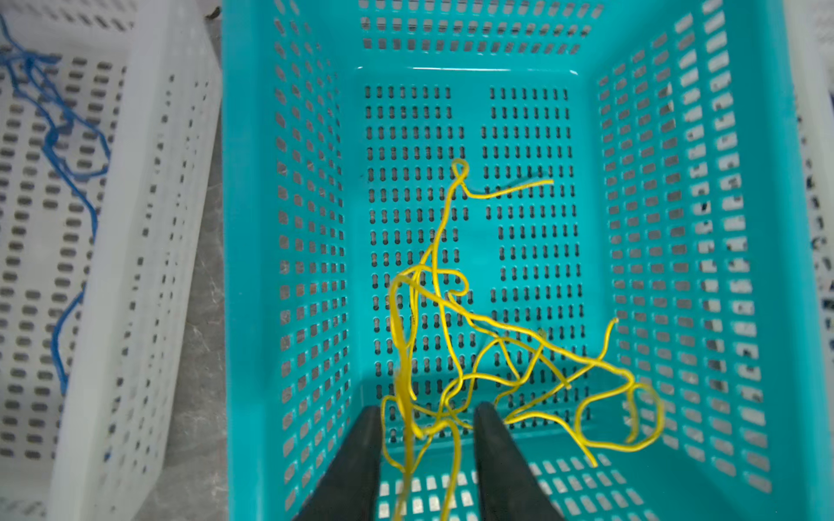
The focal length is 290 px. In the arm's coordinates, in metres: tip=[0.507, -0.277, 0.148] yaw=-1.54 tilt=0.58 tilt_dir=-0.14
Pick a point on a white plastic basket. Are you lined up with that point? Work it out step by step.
White plastic basket: at (137, 71)
Going straight down, the gripper lands at: (400, 351)
Gap right in the image ≈ -0.112 m
Gap up in the image ≈ 0.123 m
Image right, in the arm's axes = (cos(yaw), sin(yaw)) = (cos(-1.54), sin(-1.54)) = (0.031, -1.000)
Image up, in the arm's axes = (-sin(yaw), cos(yaw)) = (1.000, 0.031)
Move = gap right × image right + gap up × image up = -0.112 × (0.031, -1.000) + 0.123 × (1.000, 0.031) = (0.120, 0.116) m
New position = tip + move = (0.507, -0.277) + (0.120, 0.116) = (0.627, -0.161) m
Length of the move = √(0.120² + 0.116²) = 0.167 m
Lined up (within 0.02 m)? 0.167 ≥ 0.02, so no
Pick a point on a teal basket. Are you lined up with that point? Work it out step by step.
Teal basket: at (632, 100)
Going straight down, the gripper lands at: (400, 351)
Gap right in the image ≈ 0.155 m
Gap up in the image ≈ 0.160 m
Image right, in the arm's axes = (cos(yaw), sin(yaw)) = (cos(-1.54), sin(-1.54)) = (0.031, -1.000)
Image up, in the arm's axes = (-sin(yaw), cos(yaw)) = (1.000, 0.031)
Move = gap right × image right + gap up × image up = 0.155 × (0.031, -1.000) + 0.160 × (1.000, 0.031) = (0.165, -0.150) m
New position = tip + move = (0.507, -0.277) + (0.165, -0.150) = (0.672, -0.427) m
Length of the move = √(0.165² + (-0.150)²) = 0.223 m
Lined up (within 0.02 m)? 0.223 ≥ 0.02, so no
